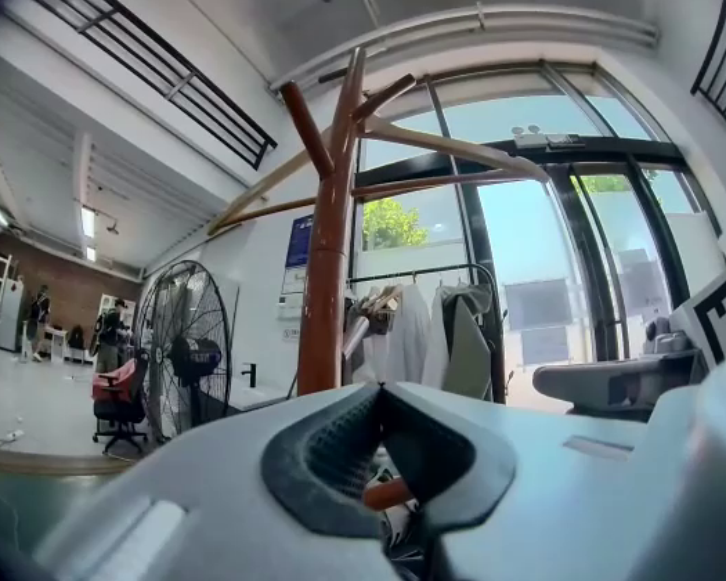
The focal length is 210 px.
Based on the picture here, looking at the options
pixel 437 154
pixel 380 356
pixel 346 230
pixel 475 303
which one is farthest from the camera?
pixel 437 154

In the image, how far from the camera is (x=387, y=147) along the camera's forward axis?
1.915 metres

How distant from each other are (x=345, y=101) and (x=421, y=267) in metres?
1.342

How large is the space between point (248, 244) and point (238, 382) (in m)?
1.335

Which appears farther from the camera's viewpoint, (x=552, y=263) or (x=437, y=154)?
(x=437, y=154)

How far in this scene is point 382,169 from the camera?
1.744 metres

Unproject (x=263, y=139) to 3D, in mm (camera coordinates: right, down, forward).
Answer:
(-1346, -1982, 2272)

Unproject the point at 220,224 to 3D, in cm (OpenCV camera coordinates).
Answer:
(-20.5, -9.2, 26.3)

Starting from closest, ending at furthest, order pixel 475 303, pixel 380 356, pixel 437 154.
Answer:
1. pixel 475 303
2. pixel 380 356
3. pixel 437 154

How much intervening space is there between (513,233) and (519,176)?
139.3cm

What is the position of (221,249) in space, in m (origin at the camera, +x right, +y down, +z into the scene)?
(-1.728, -0.486, 2.295)

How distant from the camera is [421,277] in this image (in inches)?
43.30

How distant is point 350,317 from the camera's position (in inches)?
40.11

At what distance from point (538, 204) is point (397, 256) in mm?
1163

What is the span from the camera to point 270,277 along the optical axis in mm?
1691

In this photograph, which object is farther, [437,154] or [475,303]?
[437,154]

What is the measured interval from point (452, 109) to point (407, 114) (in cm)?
53.1

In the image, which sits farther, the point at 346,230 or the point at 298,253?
the point at 298,253

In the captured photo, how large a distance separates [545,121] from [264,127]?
129.56 inches

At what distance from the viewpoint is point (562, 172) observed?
1.083 m

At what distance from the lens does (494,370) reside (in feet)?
2.597

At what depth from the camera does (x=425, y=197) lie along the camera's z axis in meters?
1.614

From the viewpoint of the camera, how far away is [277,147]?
2.388 meters
